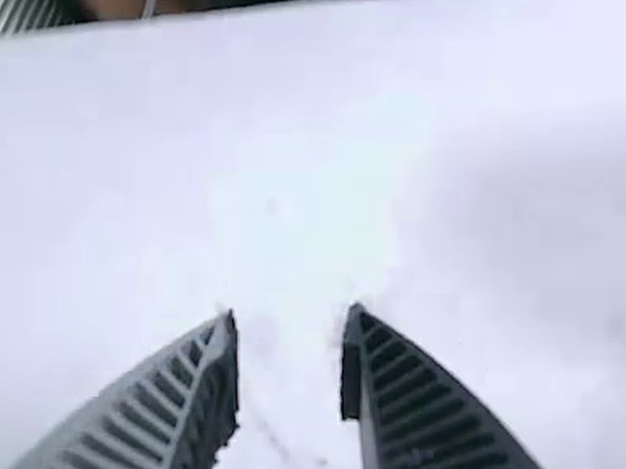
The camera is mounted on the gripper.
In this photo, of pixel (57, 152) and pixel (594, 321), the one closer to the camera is pixel (594, 321).
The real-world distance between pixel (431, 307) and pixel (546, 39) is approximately seventeen centimetres.
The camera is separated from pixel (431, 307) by twenty-nine centimetres.
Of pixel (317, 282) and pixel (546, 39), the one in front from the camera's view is pixel (317, 282).
